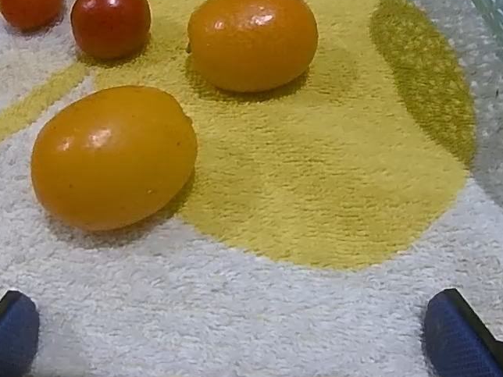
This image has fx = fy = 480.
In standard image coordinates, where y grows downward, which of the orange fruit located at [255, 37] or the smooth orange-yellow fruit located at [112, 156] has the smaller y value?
the orange fruit
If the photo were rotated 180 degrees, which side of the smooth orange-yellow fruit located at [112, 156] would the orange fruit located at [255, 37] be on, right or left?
left
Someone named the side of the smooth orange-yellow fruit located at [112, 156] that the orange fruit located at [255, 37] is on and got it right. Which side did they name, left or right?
right
